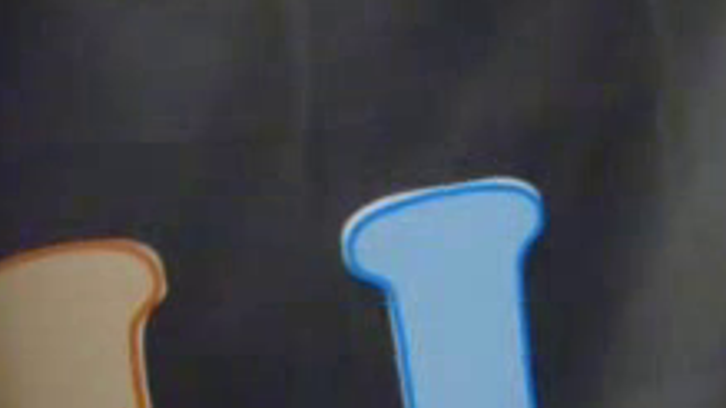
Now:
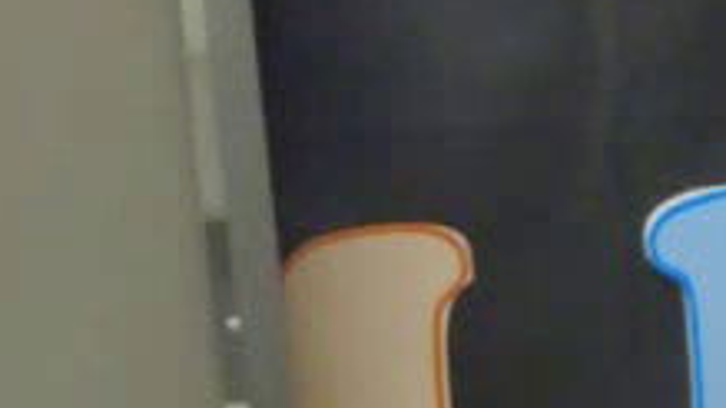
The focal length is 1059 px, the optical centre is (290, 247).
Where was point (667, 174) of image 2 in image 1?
[365, 180]
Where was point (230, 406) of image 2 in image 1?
out of view
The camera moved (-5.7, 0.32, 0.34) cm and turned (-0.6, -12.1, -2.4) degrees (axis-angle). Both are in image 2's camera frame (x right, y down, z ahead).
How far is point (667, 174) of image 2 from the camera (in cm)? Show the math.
Match in image 1: (365, 180)
Lens distortion: too large to triangulate
Depth ≈ 72.4 cm
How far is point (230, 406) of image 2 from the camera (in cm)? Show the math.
Match in image 1: out of view, so can't triangulate
Depth ≈ 34.8 cm
